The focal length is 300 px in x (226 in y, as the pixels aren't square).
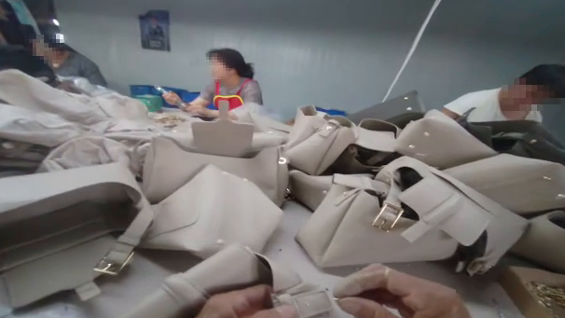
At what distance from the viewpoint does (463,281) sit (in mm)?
445

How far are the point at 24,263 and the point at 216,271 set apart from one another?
1.039ft

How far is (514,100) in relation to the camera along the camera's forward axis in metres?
1.472

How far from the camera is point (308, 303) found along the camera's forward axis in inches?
8.93

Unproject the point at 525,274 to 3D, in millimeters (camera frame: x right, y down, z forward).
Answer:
(408, 257, 457)

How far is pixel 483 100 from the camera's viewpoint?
5.129 ft

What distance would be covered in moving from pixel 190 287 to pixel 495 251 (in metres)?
0.476

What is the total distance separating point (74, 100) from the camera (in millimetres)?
843

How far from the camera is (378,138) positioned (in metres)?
0.750

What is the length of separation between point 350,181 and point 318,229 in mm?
123

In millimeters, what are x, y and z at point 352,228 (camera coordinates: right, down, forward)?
(105, 137, 421)

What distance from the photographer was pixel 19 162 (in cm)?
59.1

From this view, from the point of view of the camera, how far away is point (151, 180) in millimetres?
609

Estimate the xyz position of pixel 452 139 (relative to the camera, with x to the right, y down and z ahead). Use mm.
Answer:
(357, -53, 614)

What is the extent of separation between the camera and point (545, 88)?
4.358 ft
